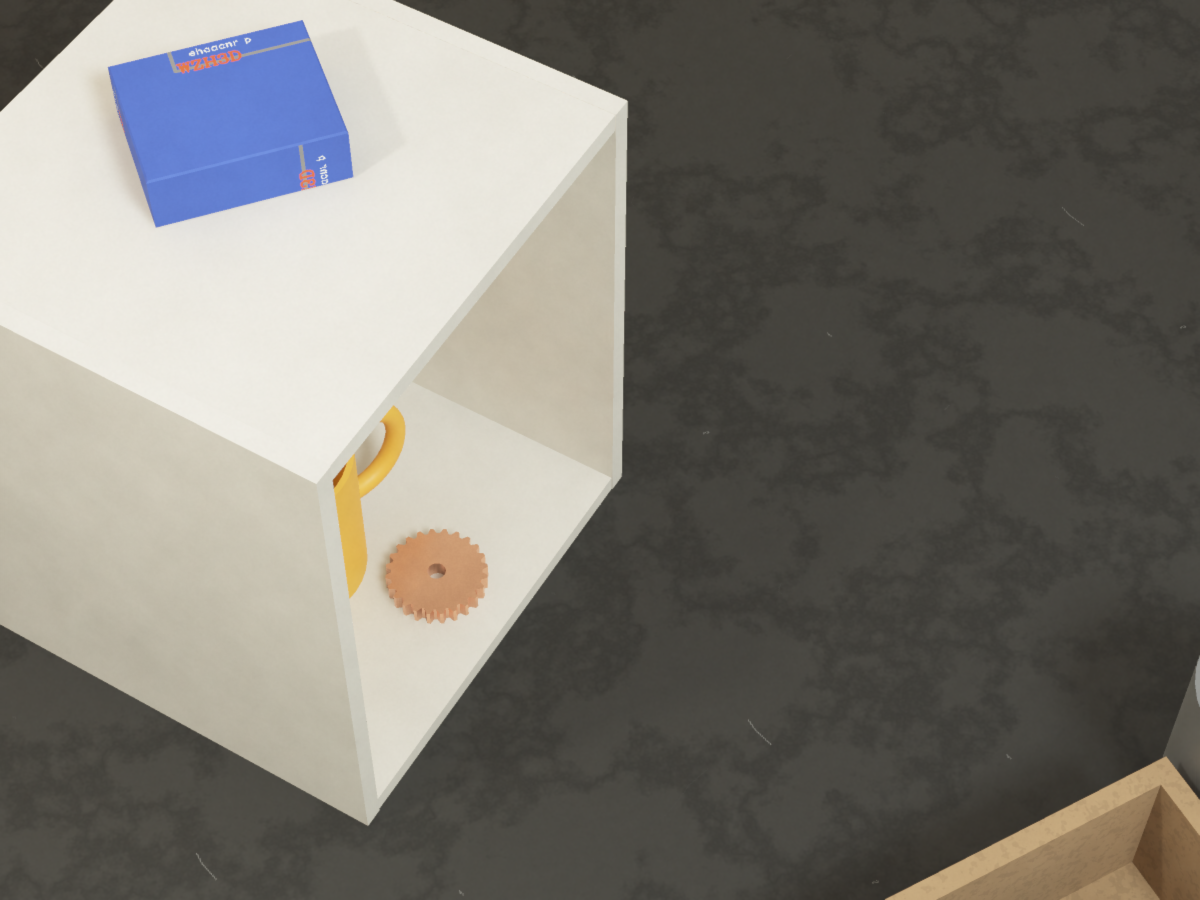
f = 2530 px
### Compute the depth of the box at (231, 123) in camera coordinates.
1.01 m

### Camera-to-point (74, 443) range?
1.03 m

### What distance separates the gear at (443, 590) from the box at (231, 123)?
0.29 m

